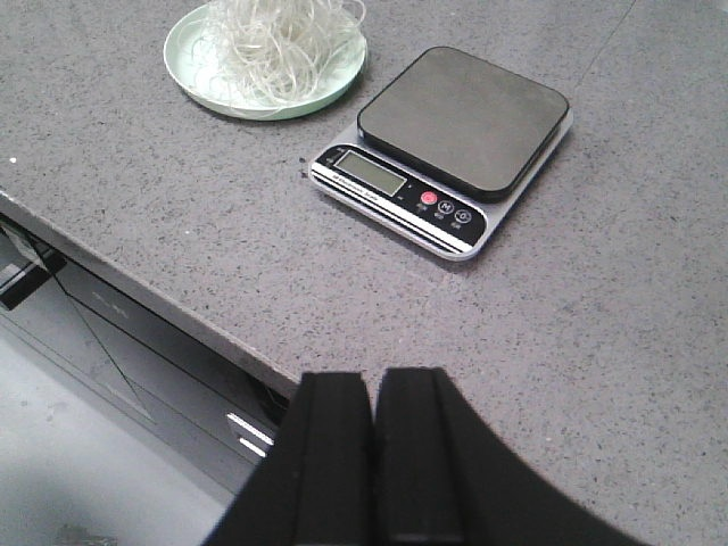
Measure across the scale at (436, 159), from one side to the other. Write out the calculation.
Real size: about 14.1 cm
Edges: (378, 95), (517, 198)
Size in the image = sqrt((517 - 378)^2 + (198 - 95)^2) = 173 px
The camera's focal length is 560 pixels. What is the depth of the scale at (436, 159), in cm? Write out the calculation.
Distance from the camera = focal length * real size / size in the image = 560 * 14.1 / 173 = 45.6 cm
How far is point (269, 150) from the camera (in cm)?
46.9
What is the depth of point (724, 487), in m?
0.323
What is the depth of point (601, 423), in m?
0.342
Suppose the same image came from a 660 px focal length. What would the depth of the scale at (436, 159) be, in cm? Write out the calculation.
Distance from the camera = focal length * real size / size in the image = 660 * 14.1 / 173 = 53.8 cm
